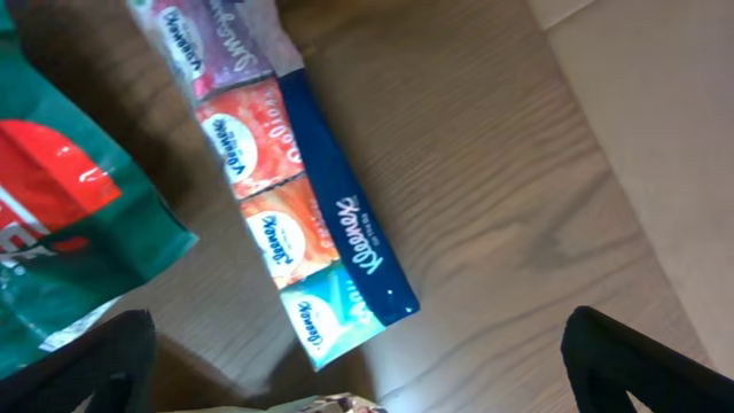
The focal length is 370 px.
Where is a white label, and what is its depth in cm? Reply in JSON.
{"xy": [231, 135], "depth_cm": 18.9}
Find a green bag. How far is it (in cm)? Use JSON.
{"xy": [93, 235], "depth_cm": 20.2}
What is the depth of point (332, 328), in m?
0.209
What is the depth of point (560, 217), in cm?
29.4
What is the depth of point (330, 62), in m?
0.255
